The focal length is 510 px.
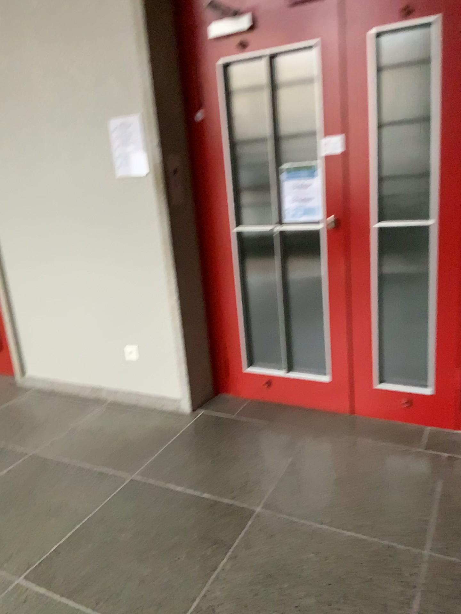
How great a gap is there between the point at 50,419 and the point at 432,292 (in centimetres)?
233

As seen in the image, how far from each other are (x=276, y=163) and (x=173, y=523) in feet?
6.00

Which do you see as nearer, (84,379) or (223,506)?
(223,506)

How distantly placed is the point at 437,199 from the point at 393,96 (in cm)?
271

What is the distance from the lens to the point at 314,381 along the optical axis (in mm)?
2926

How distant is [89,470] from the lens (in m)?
2.57

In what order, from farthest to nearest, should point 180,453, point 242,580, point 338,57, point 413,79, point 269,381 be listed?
point 413,79
point 269,381
point 180,453
point 338,57
point 242,580

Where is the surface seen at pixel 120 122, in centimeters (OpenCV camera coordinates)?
(-59, -97, 276)

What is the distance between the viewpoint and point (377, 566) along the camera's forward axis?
181 centimetres

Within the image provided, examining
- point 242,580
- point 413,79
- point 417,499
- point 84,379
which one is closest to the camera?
point 242,580

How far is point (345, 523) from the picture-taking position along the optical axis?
204cm

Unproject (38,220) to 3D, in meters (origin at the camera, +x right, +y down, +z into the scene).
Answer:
(-1.22, -0.51, 3.25)

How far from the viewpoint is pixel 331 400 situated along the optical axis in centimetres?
290

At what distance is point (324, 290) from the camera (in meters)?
2.73

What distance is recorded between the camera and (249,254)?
2.94 metres

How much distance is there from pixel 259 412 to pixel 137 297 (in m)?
1.00

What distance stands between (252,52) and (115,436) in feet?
7.19

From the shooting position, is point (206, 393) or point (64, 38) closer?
point (64, 38)

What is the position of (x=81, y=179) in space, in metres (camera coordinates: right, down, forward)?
(-0.87, -0.71, 3.00)

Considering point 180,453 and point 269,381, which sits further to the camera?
point 269,381

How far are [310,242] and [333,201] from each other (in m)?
0.25

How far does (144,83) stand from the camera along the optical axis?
2639 millimetres

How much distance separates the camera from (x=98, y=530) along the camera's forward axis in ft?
6.96
